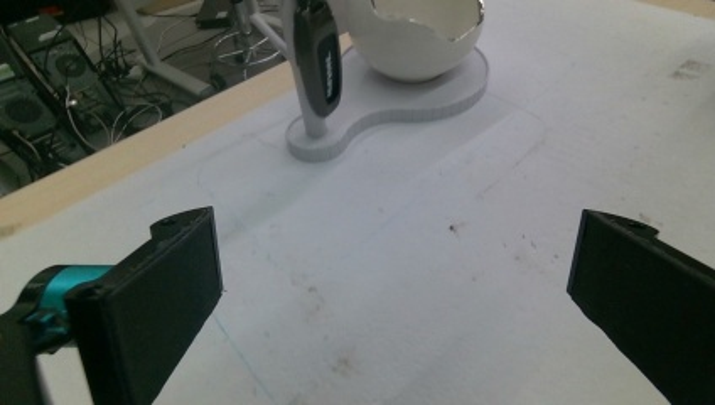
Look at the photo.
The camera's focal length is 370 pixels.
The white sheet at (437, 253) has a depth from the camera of 26.3 cm.
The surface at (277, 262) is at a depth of 26.5 cm.
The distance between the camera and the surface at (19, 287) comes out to 26.4 cm.
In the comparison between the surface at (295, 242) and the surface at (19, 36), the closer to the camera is the surface at (295, 242).
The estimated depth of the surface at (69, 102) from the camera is 122.8 cm.
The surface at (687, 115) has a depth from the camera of 34.8 cm.
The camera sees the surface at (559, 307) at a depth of 23.1 cm.
